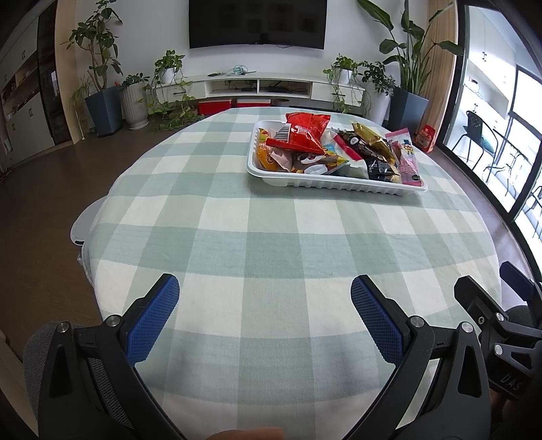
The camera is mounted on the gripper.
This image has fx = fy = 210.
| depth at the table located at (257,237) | 21.8 cm |
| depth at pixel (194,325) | 14.8 cm |
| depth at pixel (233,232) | 22.1 cm |
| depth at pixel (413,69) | 129.1 cm |
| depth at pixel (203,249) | 20.4 cm |
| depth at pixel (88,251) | 20.3 cm |
